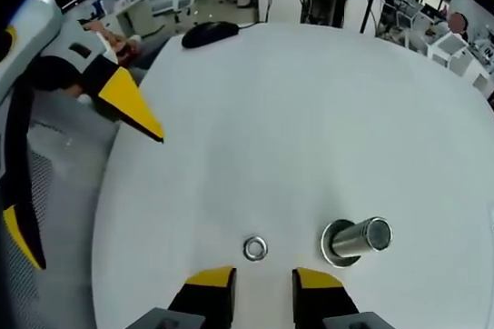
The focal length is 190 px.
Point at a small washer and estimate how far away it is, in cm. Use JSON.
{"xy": [254, 246], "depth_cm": 14.4}
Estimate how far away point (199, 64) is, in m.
0.243
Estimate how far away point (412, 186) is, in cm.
15.6
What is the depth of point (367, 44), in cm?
27.4
